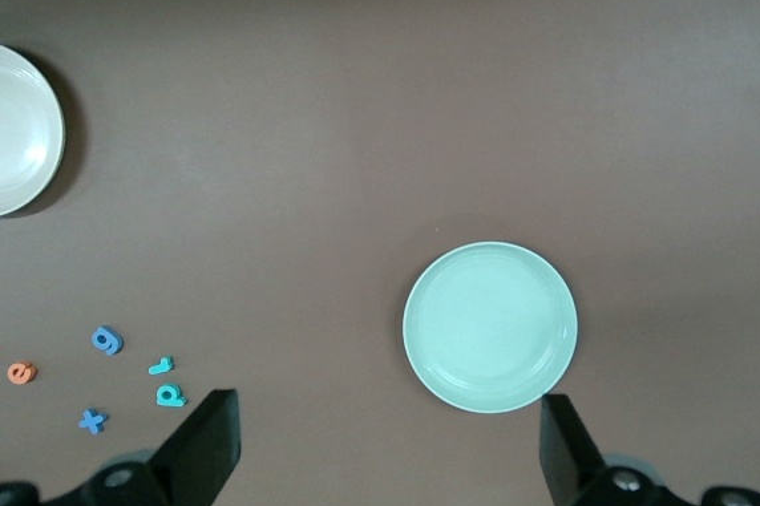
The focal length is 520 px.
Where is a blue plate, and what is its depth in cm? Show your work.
Location: (492, 322)
Endpoints: (403, 327), (577, 327)
Apparent size = 577 - 403 = 174 px
Real size ≈ 19.8 cm
Depth = focal length × real size / apparent size = 520 × 19.8 / 174 = 59.2 cm
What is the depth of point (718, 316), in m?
0.60
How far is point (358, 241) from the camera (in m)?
0.60
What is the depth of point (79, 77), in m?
0.59
